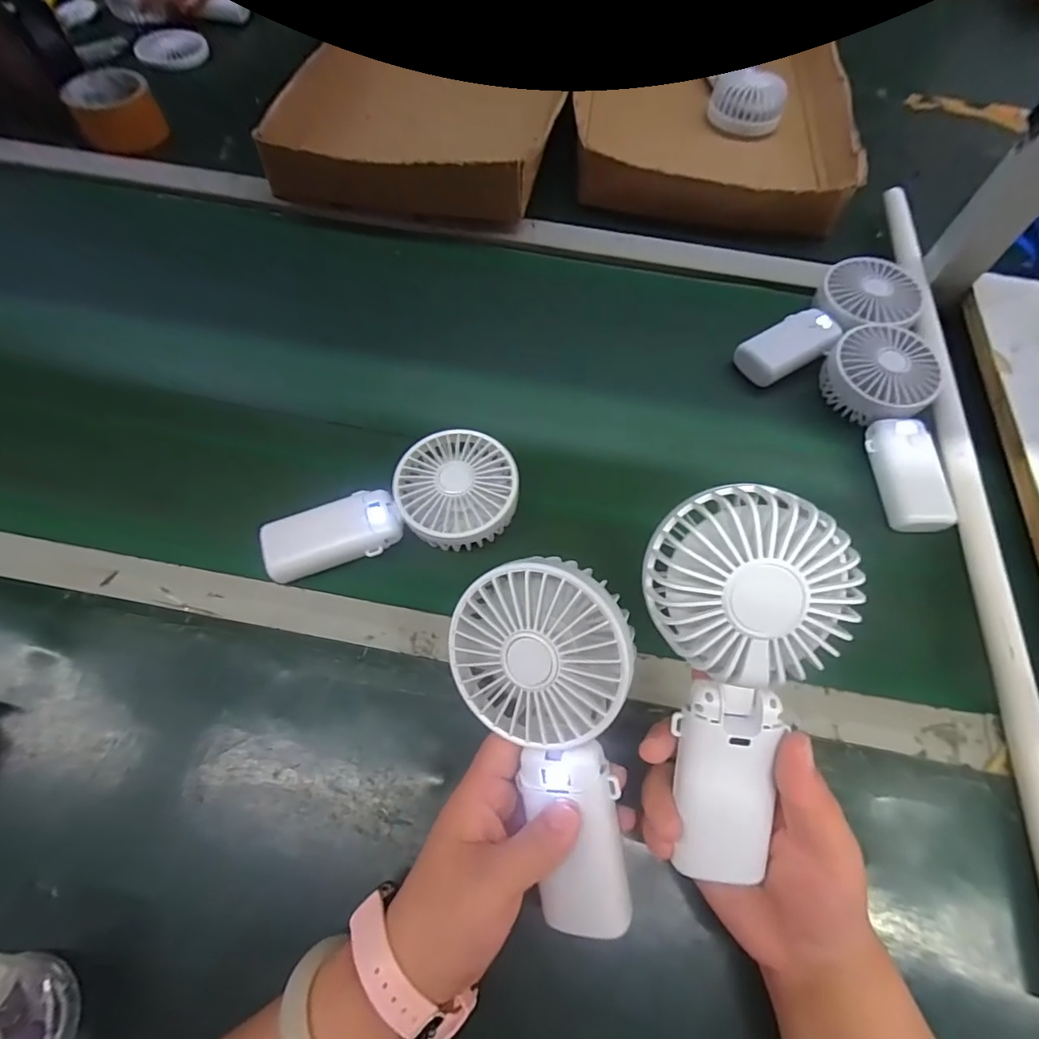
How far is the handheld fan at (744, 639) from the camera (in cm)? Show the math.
Edges: (720, 485), (761, 880)
True span ≈ 18.1 cm
Apparent span = √((761 - 720)² + (880 - 485)²) = 397 px
Focal length ≈ 530 px
Distance = focal length × true span / apparent span = 530 × 18.1 / 397 = 24.2 cm
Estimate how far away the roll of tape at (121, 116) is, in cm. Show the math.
Edges: (93, 70), (137, 155)
True span ≈ 11.2 cm
Apparent span = √((137 - 93)² + (155 - 70)²) = 96 px
Distance = focal length × true span / apparent span = 530 × 11.2 / 96 = 61.8 cm
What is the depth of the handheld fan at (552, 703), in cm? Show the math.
Edges: (549, 557), (549, 927)
True span ≈ 18.7 cm
Apparent span = 927 - 557 = 370 px
Distance = focal length × true span / apparent span = 530 × 18.7 / 370 = 26.8 cm
